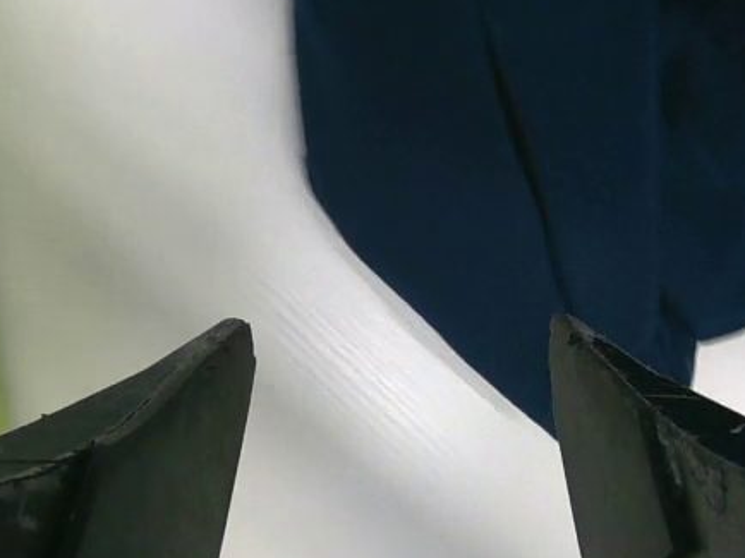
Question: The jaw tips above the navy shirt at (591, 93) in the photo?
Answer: no

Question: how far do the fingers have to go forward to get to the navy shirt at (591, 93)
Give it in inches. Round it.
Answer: 5 in

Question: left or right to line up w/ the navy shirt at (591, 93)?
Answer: right

